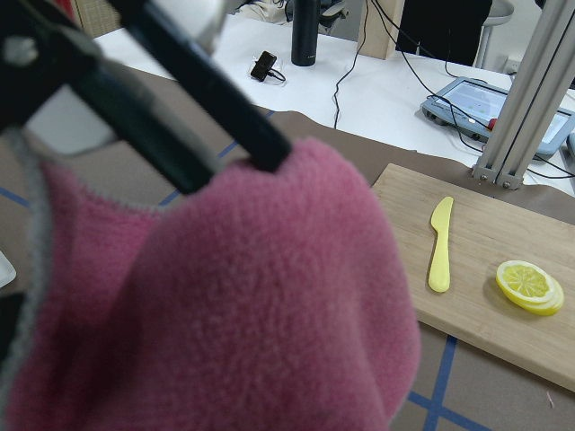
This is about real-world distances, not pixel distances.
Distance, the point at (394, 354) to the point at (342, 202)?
6 cm or so.
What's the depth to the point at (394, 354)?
13 cm, roughly.
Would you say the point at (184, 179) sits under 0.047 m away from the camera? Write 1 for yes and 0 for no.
0
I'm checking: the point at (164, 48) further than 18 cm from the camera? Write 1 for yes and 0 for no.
0
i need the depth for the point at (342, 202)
About 11 cm from the camera.
